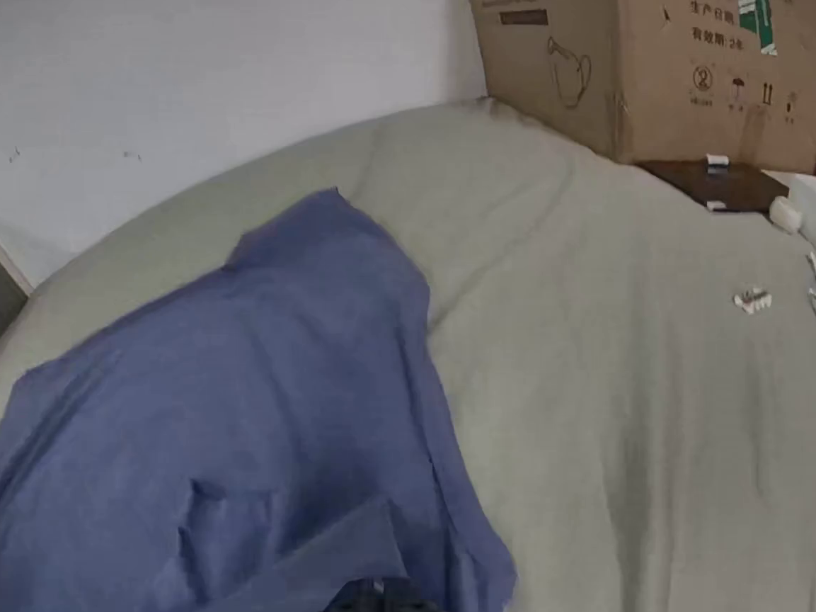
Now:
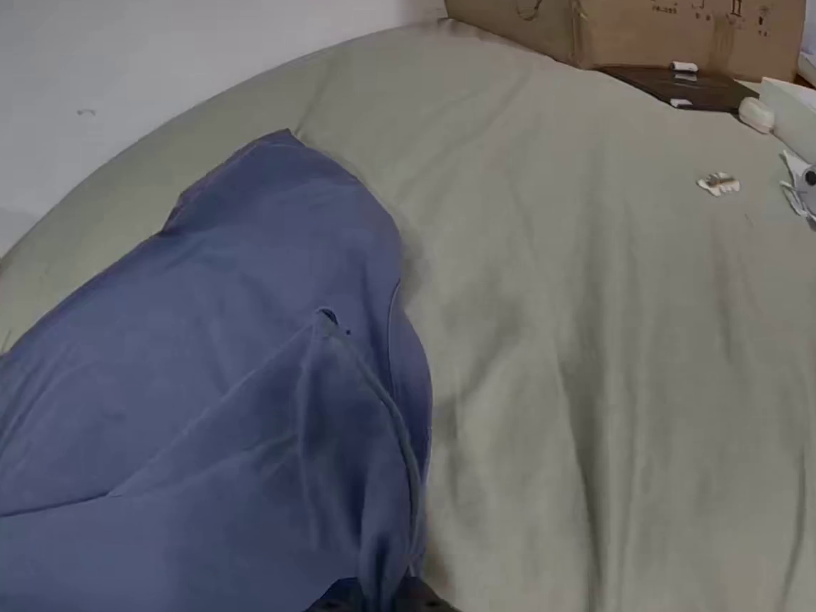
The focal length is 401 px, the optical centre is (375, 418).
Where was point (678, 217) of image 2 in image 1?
[716, 336]
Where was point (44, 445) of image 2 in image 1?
[74, 507]
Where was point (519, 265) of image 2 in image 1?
[570, 386]
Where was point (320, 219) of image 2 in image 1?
[376, 318]
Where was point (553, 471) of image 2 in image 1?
[596, 596]
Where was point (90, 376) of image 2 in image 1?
[127, 444]
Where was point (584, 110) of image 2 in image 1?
[627, 213]
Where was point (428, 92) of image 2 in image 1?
[476, 182]
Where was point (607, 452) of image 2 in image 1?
[645, 578]
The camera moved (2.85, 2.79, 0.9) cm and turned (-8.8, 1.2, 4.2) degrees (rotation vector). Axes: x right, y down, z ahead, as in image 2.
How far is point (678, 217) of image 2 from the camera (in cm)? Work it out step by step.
Match in image 1: (716, 336)
Lens distortion: too large to triangulate
Depth by eye ~ 20.6 cm
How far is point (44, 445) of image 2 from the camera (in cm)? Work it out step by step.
Match in image 1: (74, 507)
Lens distortion: too large to triangulate
Depth by eye ~ 27.1 cm
